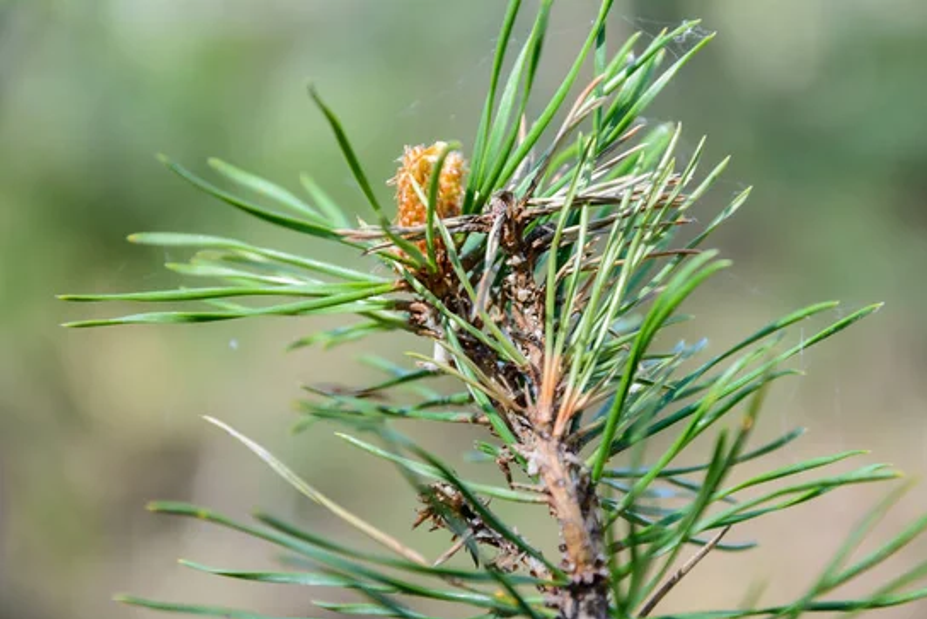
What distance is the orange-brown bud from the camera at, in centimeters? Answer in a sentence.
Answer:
The orange-brown bud appears at a camera distance of 20.2 cm.
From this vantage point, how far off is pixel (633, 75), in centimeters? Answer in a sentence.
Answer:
The distance from the camera to pixel (633, 75) is 20.5 cm.
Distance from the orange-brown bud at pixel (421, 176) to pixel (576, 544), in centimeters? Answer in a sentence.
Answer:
Pixel (576, 544) and the orange-brown bud at pixel (421, 176) are 6.3 cm apart.
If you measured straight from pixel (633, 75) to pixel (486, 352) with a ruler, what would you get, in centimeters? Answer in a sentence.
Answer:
Pixel (633, 75) and pixel (486, 352) sit about 4.9 cm from each other.
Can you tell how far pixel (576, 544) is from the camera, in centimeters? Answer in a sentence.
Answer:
Judging by eye, pixel (576, 544) is 17.4 cm from the camera.
